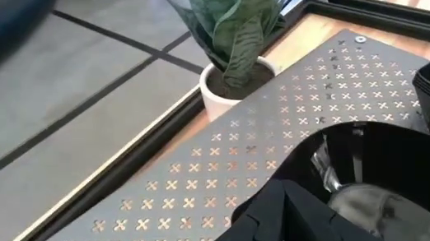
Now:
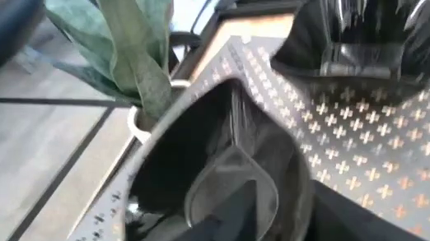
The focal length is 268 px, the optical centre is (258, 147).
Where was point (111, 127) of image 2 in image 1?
[150, 74]
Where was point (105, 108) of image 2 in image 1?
[149, 55]
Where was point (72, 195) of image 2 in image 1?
[94, 124]
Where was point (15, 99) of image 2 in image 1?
[72, 16]
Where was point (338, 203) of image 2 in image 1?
on the gripper
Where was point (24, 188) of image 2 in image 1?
[53, 102]
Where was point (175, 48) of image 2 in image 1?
hidden
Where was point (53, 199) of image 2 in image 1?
[76, 122]
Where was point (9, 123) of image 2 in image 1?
[60, 37]
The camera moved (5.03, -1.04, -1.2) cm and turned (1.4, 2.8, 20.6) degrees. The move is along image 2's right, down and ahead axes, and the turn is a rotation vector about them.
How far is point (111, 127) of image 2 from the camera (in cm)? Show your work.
In image 1: (150, 74)
Lens distortion: small
With the camera's turn undone = (150, 74) rotated by (-1.4, -2.8, -20.6) degrees = (117, 125)
Parallax in x = 117 - 111 = 6 px, too small to triangulate
Depth ~ 173.4 cm
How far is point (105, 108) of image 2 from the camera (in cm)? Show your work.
In image 1: (149, 55)
Lens distortion: small
With the camera's turn undone = (149, 55) rotated by (-1.4, -2.8, -20.6) degrees = (109, 107)
Parallax in x = 109 - 105 = 4 px, too small to triangulate
Depth ~ 187.5 cm
